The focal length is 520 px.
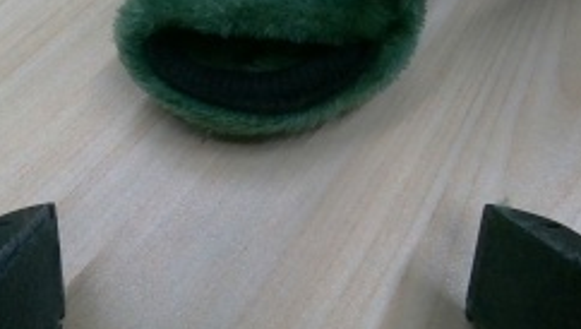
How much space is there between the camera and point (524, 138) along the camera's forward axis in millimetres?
132

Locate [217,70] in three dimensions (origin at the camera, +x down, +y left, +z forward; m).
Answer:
(-0.020, 0.016, 0.114)

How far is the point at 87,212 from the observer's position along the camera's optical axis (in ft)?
0.355

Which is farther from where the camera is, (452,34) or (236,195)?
(452,34)

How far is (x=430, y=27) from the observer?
14.9cm

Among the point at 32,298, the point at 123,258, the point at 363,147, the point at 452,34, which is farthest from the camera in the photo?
the point at 452,34

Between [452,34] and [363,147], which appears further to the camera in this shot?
[452,34]

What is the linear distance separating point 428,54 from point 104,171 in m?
0.088

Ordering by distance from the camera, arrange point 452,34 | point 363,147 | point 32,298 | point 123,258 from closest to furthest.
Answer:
point 32,298
point 123,258
point 363,147
point 452,34

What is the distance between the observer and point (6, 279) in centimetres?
6.3

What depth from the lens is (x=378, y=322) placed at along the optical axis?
0.103 m

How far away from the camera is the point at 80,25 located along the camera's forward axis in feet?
0.449

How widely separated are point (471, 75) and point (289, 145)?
52mm

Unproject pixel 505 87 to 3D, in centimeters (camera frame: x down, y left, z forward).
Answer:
(-1.9, -5.3, 14.0)

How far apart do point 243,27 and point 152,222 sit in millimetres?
45

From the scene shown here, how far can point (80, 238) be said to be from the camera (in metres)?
0.105

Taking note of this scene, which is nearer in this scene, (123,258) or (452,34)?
(123,258)

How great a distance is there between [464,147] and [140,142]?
76mm

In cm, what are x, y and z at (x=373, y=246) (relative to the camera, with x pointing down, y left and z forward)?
(1.7, -1.7, 11.2)

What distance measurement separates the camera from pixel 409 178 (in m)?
0.122

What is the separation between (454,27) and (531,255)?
8.7 cm

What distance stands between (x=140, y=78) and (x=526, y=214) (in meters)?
0.080

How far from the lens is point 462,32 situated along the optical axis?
0.149 meters
